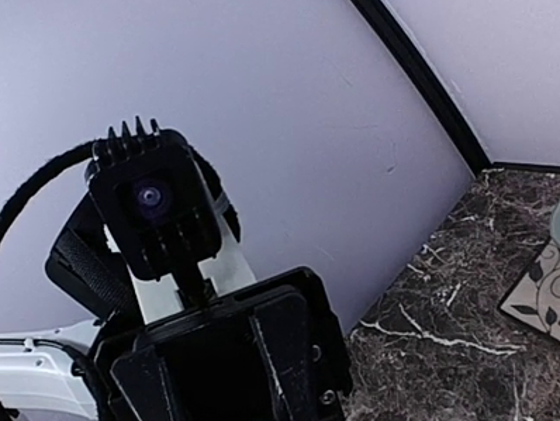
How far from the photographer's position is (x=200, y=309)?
19.2 cm

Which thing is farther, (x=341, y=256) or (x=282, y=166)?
(x=341, y=256)

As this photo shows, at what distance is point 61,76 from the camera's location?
1.924 feet

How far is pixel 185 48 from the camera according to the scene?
645 millimetres

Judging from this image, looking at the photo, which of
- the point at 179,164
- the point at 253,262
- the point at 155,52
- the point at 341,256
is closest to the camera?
the point at 179,164

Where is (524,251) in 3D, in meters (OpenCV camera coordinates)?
(0.329, 0.052, 0.592)

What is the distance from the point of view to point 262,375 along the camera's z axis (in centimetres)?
17.8

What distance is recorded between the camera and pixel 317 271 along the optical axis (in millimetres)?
753

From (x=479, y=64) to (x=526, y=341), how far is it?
1.351 feet

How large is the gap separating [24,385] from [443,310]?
519 mm

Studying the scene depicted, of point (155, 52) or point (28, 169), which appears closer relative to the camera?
point (28, 169)

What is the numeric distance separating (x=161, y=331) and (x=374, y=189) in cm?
63.4

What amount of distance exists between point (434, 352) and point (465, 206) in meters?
0.28

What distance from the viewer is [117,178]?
149mm

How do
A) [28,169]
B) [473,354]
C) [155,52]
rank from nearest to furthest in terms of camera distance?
[473,354] < [28,169] < [155,52]

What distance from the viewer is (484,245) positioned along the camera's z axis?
2.152 feet

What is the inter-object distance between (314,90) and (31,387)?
57.3 cm

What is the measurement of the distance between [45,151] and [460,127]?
669 mm

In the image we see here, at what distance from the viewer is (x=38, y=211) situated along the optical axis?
1.945 ft

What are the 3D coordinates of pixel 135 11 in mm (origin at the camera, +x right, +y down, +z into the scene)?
(-198, -278, 613)

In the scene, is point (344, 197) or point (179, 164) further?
point (344, 197)

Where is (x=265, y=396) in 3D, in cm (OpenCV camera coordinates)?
(-0.5, 7.2, 17.7)

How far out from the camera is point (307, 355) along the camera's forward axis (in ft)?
0.51
